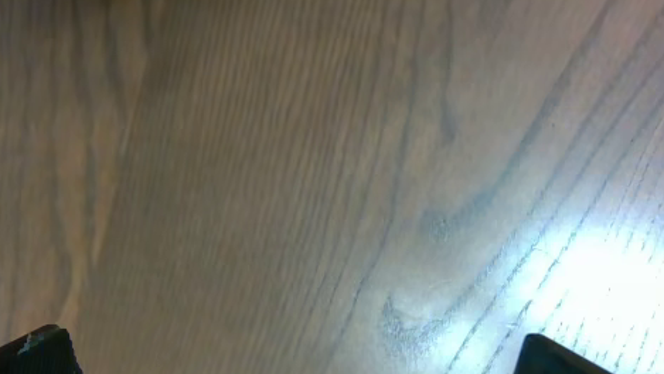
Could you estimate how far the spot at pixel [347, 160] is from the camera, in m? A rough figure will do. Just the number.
0.27

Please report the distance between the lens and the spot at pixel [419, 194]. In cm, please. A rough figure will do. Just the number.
27

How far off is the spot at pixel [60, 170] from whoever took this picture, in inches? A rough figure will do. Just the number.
11

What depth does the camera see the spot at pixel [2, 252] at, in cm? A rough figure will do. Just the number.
28

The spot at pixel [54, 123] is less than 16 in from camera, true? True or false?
True.

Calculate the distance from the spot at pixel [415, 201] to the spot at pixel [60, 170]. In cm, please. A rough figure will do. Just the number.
22

